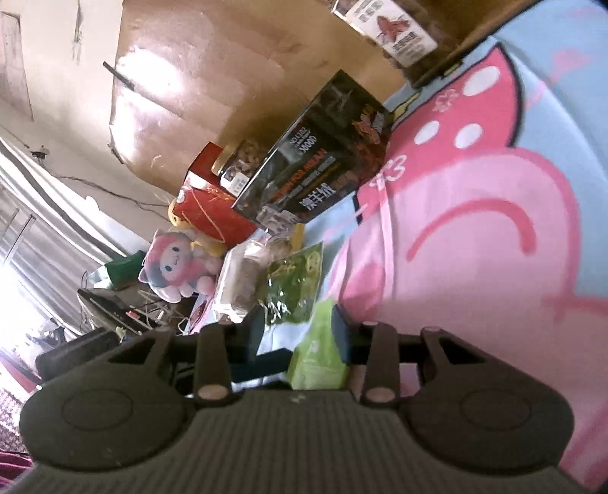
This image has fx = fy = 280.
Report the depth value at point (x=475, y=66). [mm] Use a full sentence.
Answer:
In this image, the depth of point (x=475, y=66) is roughly 176 mm.
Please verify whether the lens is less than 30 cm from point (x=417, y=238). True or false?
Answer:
True
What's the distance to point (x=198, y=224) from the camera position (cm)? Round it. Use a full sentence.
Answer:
In camera coordinates, point (x=198, y=224) has a depth of 69 cm.
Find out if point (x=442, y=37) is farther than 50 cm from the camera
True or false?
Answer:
False
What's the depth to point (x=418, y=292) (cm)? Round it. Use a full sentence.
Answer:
Point (x=418, y=292) is at a depth of 13 cm.
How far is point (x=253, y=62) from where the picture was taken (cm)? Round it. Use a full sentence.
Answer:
Measured from the camera, point (x=253, y=62) is 44 cm away.
